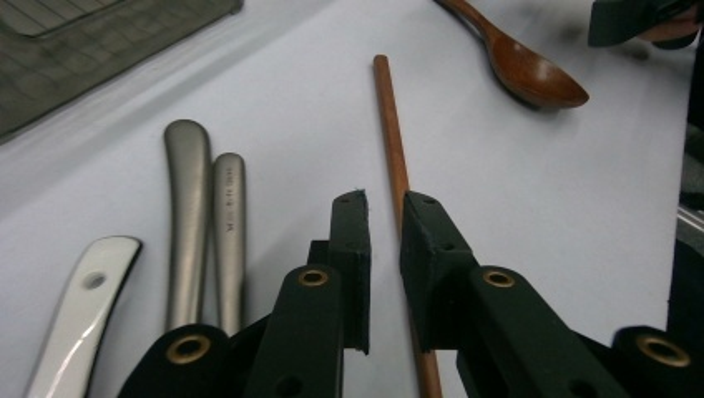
the spoon at (522, 70) depth = 8 inches
depth of the white handle at (78, 317) = 4 inches
depth reading for the chopstick at (396, 166) = 6 inches
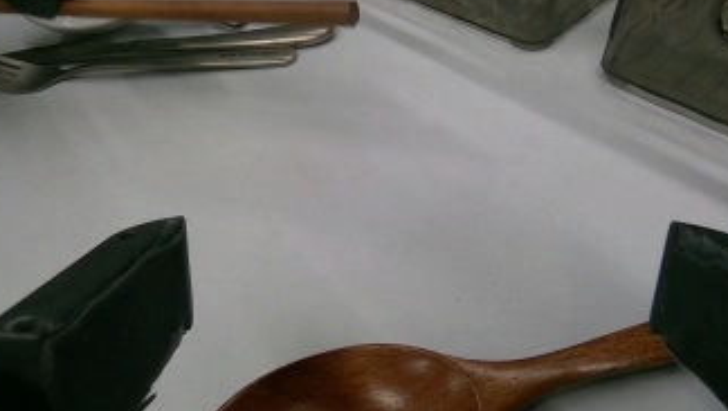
the fork at (30, 68) depth = 10 inches
depth of the wooden spoon at (389, 405) = 5 inches
depth reading for the point at (457, 389) = 4 inches
